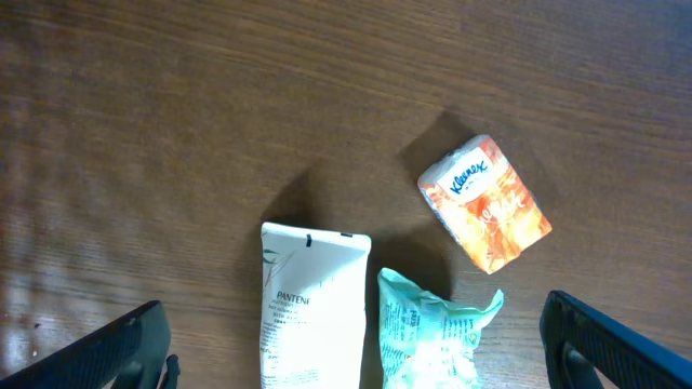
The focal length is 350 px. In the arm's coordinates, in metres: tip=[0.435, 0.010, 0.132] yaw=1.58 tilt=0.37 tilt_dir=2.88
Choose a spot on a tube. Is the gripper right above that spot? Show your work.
Tube: pixel (314, 258)
Spot straight below the gripper: (325, 234)
Offset right in the picture ~ -0.006 m
Offset up in the picture ~ -0.014 m
Picture right, in the arm's axes = (cos(yaw), sin(yaw)) = (cos(1.58), sin(1.58)) = (-0.009, 1.000)
Picture up, in the arm's axes = (-sin(yaw), cos(yaw)) = (-1.000, -0.009)
Move = offset right * picture right + offset up * picture up = -0.006 * (-0.009, 1.000) + (-0.014) * (-1.000, -0.009) = (0.014, -0.006) m
Goal = tip + move = (0.435, 0.010) + (0.014, -0.006) = (0.449, 0.004) m
Distance to move = sqrt(0.014**2 + (-0.006)**2) = 0.015 m
Lined up (within 0.02 m)? 0.015 < 0.02, so yes
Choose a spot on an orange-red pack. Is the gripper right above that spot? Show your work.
Orange-red pack: pixel (479, 198)
Spot straight below the gripper: (325, 234)
Offset right in the picture ~ 0.095 m
Offset up in the picture ~ 0.020 m
Picture right, in the arm's axes = (cos(yaw), sin(yaw)) = (cos(1.58), sin(1.58)) = (-0.009, 1.000)
Picture up, in the arm's axes = (-sin(yaw), cos(yaw)) = (-1.000, -0.009)
Move = offset right * picture right + offset up * picture up = 0.095 * (-0.009, 1.000) + 0.020 * (-1.000, -0.009) = (-0.021, 0.095) m
Goal = tip + move = (0.435, 0.010) + (-0.021, 0.095) = (0.414, 0.105) m
Distance to move = sqrt((-0.021)**2 + 0.095**2) = 0.097 m
Lined up (within 0.02 m)? 0.097 >= 0.02, so no
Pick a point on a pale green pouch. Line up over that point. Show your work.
Pale green pouch: pixel (430, 327)
Spot straight below the gripper: (325, 234)
Offset right in the picture ~ 0.062 m
Offset up in the picture ~ -0.054 m
Picture right, in the arm's axes = (cos(yaw), sin(yaw)) = (cos(1.58), sin(1.58)) = (-0.009, 1.000)
Picture up, in the arm's axes = (-sin(yaw), cos(yaw)) = (-1.000, -0.009)
Move = offset right * picture right + offset up * picture up = 0.062 * (-0.009, 1.000) + (-0.054) * (-1.000, -0.009) = (0.053, 0.062) m
Goal = tip + move = (0.435, 0.010) + (0.053, 0.062) = (0.488, 0.072) m
Distance to move = sqrt(0.053**2 + 0.062**2) = 0.082 m
Lined up already (within 0.02 m)? 0.082 >= 0.02, so no
